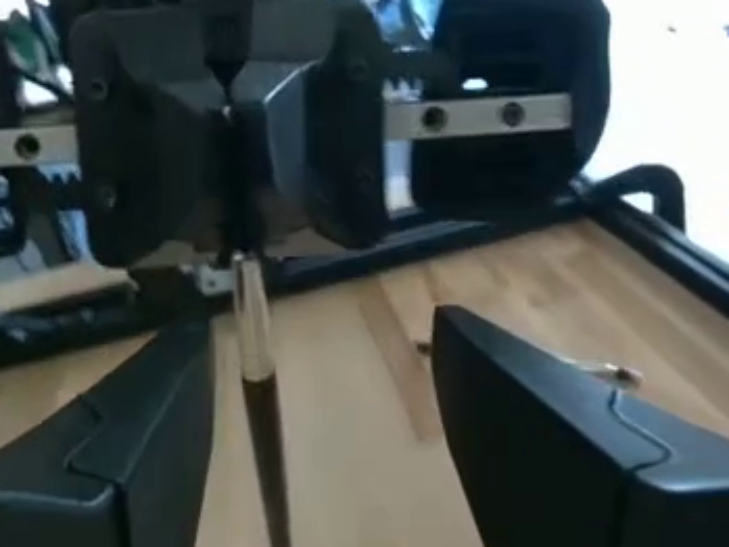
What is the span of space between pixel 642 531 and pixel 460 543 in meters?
0.30

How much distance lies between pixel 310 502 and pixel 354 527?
30 mm

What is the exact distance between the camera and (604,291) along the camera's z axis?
1.644 feet

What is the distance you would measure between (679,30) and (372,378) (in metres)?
4.01

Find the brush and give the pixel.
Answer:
(260, 420)

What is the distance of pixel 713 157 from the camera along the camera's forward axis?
2525mm

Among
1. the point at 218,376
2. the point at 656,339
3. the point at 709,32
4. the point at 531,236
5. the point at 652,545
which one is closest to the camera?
the point at 652,545

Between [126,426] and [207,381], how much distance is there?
0.090 ft

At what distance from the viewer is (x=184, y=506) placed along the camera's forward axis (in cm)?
8.3

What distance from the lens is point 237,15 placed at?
146 millimetres

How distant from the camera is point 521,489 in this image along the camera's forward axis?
84mm

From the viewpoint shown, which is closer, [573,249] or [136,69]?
[136,69]

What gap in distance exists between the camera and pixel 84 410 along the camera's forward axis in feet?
0.22

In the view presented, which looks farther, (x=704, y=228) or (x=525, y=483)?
(x=704, y=228)

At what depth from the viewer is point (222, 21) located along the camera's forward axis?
14.2cm

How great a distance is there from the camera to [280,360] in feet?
1.63

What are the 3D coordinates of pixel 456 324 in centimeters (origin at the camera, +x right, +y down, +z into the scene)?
(1.3, 0.7, 10.1)

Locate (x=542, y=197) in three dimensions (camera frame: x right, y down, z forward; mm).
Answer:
(47, -21, 189)
